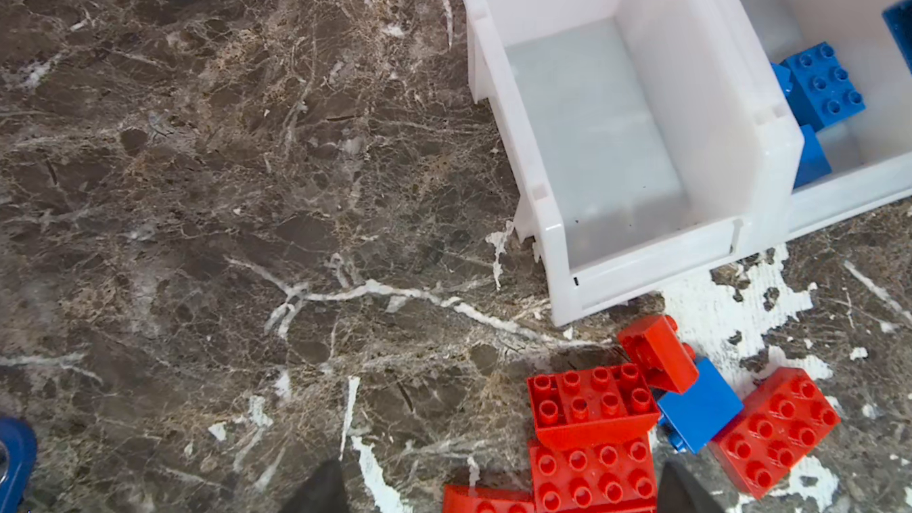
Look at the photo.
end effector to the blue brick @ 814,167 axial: 0.198m
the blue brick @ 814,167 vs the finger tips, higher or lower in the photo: higher
